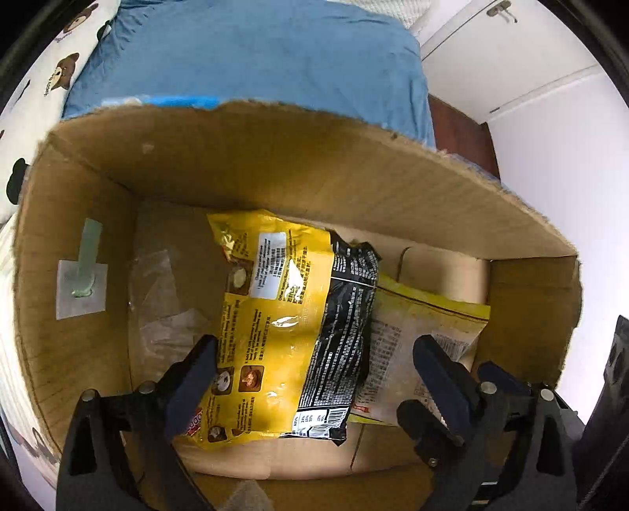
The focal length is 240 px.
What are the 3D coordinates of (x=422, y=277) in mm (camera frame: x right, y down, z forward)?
(86, 9, 179)

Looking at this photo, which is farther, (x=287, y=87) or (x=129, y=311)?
(x=287, y=87)

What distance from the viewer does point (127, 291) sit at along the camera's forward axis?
0.453 feet

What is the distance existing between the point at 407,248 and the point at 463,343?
0.08 metres

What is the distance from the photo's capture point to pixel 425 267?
0.587 feet

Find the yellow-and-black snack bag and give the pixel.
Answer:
(291,326)

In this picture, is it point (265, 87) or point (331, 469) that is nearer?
point (331, 469)

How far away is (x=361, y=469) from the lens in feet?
0.61

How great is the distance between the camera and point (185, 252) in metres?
0.15

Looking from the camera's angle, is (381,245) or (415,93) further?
(415,93)

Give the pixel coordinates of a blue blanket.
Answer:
[252,51]

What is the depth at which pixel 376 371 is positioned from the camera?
0.496ft

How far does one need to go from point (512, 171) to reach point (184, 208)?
1915 mm

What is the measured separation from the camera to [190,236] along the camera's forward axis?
0.489 feet

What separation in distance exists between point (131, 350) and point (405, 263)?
0.23 metres

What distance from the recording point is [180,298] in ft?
0.48

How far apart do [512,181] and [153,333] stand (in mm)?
1945

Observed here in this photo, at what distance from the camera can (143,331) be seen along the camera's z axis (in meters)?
0.14

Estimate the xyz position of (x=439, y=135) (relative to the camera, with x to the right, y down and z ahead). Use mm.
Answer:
(765, -802, 1173)

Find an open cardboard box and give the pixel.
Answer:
(275, 173)
